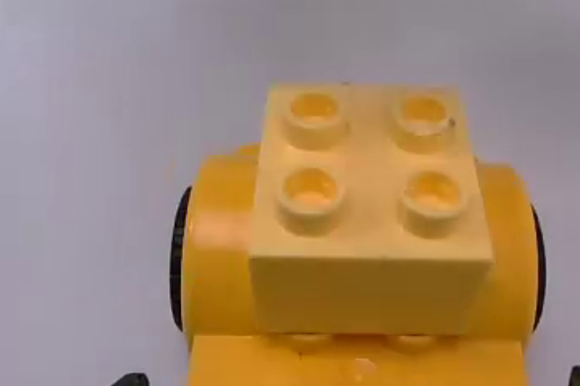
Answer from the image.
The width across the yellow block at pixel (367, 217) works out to 3.2 cm.
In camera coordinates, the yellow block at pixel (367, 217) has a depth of 8.7 cm.
